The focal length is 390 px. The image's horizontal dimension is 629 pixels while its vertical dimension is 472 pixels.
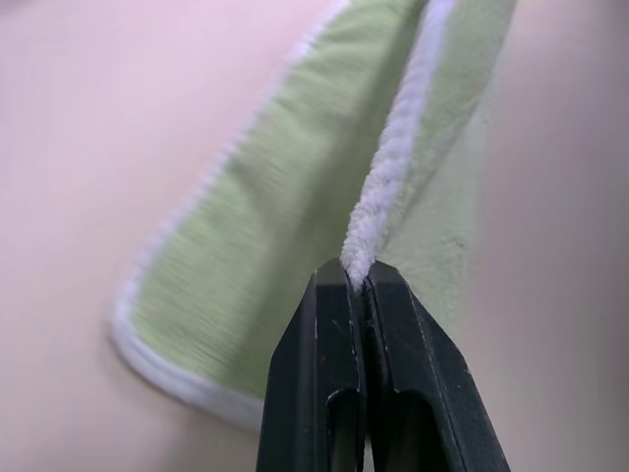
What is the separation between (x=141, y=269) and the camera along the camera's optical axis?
170 millimetres

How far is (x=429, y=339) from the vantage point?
0.217 feet

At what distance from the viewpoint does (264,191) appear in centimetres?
19.2

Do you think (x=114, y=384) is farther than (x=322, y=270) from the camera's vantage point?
Yes

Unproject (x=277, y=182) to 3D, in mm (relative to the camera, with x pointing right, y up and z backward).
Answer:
(-18, 28, -195)

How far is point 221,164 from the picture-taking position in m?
0.209

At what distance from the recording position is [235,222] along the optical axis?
181 mm

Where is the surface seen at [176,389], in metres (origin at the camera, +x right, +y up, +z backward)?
(-0.049, -0.055, -0.137)

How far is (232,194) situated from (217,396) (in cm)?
9.9

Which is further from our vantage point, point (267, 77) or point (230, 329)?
point (267, 77)

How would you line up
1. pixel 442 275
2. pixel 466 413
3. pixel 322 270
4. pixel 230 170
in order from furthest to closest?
pixel 230 170 → pixel 442 275 → pixel 322 270 → pixel 466 413

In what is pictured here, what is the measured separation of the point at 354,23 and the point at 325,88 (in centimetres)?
7.5

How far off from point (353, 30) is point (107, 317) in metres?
0.238

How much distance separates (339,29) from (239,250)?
0.625 feet

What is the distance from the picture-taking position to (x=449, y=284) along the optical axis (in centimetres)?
13.8

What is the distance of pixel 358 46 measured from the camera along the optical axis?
25.7 cm

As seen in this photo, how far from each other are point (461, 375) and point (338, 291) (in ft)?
0.084

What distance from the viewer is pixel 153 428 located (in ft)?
0.434

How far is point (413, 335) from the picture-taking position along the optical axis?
65 mm

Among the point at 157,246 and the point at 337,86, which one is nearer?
the point at 157,246

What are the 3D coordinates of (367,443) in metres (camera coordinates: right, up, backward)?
(0.009, -0.035, -0.064)

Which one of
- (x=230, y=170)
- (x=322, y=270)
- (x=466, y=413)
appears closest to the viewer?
(x=466, y=413)
